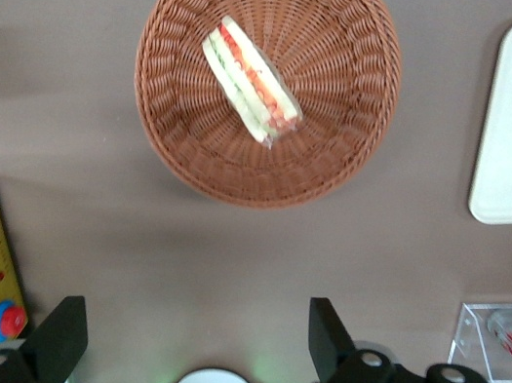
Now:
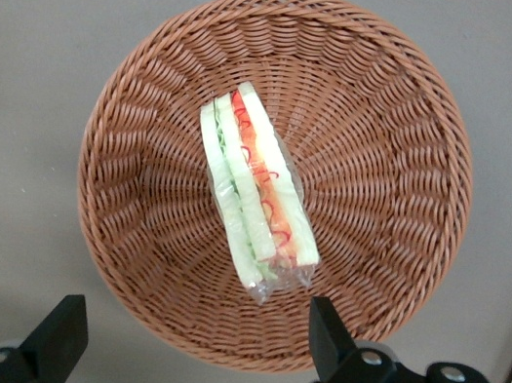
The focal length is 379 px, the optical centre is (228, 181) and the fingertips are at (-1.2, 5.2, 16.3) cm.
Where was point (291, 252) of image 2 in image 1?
[280, 114]
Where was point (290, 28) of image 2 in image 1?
out of view
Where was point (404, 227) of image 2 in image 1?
[364, 81]
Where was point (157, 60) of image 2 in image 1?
[164, 22]
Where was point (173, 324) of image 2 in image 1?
[228, 192]
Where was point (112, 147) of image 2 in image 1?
[154, 89]
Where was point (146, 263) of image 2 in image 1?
[200, 159]
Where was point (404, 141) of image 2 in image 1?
[347, 20]
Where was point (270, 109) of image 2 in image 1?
[248, 29]
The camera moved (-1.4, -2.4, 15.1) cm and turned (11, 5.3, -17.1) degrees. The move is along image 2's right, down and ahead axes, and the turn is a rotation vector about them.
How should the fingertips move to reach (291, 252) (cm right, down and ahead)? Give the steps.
Match in image 1: (280, 114)
Lens distortion: small
Without the rotation = (280, 114) rotated by (-11, -5.3, 17.1) degrees = (251, 199)
Disparity in y = 199 - 252 = -53 px
Pixels from centre = 199 - 181 = 18 px
Depth = (focal length * move down - pixels from centre * move ahead) / disparity = (379 * (-2.4) - 18 * 15.1) / (-53) = (-909.6 - 271.8) / (-53) = -1181.4 / (-53) = 22.3 cm
Right of the camera = (x - centre x) * depth / focal length = (291 - 228) * 22.3 / 379 = 3.7 cm
Down from the camera = (y - centre y) * depth / focal length = (252 - 181) * 22.3 / 379 = 4.2 cm
Offset = (right, down, depth) - fingertips = (3.7, 4.2, 22.3) - (-1.2, 5.2, 16.3) = (4.9, -1.0, 6.0) cm
Between the fingers? no
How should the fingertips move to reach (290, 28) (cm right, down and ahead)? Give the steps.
Match in image 1: out of view, so can't triangulate
Depth ~ 27.3 cm
Right of the camera = (x - centre x) * depth / focal length = (290 - 228) * 27.3 / 379 = 4.5 cm
Down from the camera = (y - centre y) * depth / focal length = (28 - 181) * 27.3 / 379 = -11.0 cm
Offset = (right, down, depth) - fingertips = (4.5, -11.0, 27.3) - (-1.2, 5.2, 16.3) = (5.7, -16.2, 11.0) cm
Between the fingers? no
